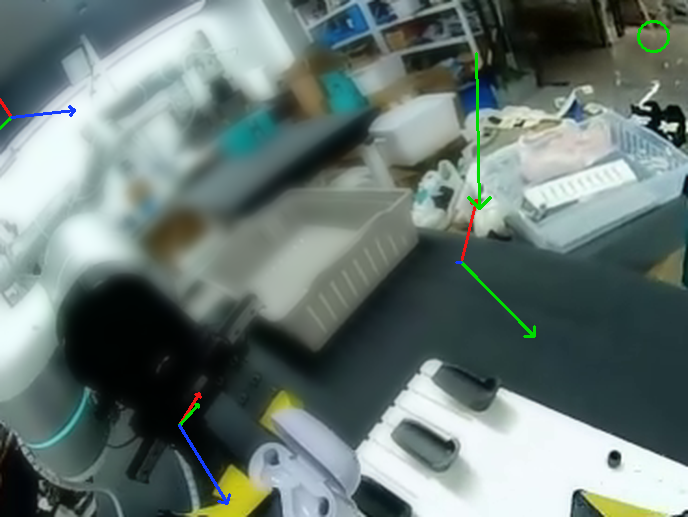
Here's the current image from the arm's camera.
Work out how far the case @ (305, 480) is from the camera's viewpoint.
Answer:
I'd say 5.6 inches.
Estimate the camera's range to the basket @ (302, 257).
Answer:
Approximately 27.2 inches.
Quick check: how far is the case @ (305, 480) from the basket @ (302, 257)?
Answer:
They're about 22.0 inches apart.
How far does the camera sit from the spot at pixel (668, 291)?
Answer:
11.2 inches from the camera.
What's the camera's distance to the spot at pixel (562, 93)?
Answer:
It's roughly 112.1 inches from the lens.
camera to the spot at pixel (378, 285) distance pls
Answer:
Somewhere near 20.3 inches.
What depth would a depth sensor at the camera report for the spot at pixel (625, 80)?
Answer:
I'd say 104.9 inches.
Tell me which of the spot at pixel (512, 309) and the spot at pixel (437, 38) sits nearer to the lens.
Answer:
The spot at pixel (512, 309), I think.
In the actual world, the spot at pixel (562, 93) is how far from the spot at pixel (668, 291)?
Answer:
Best guess: 131.4 inches.
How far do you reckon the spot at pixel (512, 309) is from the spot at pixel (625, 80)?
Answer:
roughly 145.1 inches
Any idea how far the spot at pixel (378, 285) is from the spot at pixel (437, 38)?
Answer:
It's about 140.3 inches.
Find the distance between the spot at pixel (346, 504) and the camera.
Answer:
It's roughly 5.4 inches from the lens.
